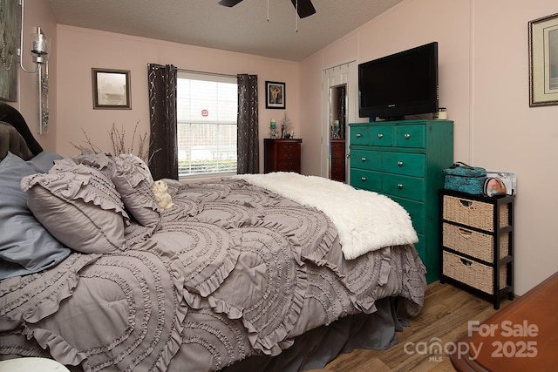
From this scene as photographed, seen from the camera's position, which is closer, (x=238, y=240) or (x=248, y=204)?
(x=238, y=240)

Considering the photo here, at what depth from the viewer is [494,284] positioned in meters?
2.25

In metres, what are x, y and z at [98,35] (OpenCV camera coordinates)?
(-2.24, -1.88, 3.88)

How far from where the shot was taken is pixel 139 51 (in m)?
4.13

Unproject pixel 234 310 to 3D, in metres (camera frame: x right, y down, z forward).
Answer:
(-0.18, 0.50, 1.25)

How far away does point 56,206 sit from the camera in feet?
3.61

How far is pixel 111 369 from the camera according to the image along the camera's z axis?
1042 millimetres

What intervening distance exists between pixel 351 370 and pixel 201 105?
13.0 feet

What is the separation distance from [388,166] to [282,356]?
1986mm

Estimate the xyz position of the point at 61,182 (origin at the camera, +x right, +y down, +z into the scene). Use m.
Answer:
(-0.78, -0.01, 1.12)

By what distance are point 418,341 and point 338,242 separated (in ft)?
2.84

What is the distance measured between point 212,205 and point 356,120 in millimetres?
2769

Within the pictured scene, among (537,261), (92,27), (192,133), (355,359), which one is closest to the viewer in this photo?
(355,359)

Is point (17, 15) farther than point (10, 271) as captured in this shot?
Yes

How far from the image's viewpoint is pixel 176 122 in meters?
4.34

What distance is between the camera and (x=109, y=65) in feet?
13.1

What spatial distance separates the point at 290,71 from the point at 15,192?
4.73m

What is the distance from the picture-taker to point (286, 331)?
1393 mm

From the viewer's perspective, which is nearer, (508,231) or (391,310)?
(391,310)

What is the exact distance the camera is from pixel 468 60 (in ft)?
8.70

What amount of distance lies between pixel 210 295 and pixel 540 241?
7.87ft

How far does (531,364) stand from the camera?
19.4 inches

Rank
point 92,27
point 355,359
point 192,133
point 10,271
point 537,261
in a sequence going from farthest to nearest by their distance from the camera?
point 192,133 > point 92,27 > point 537,261 > point 355,359 > point 10,271
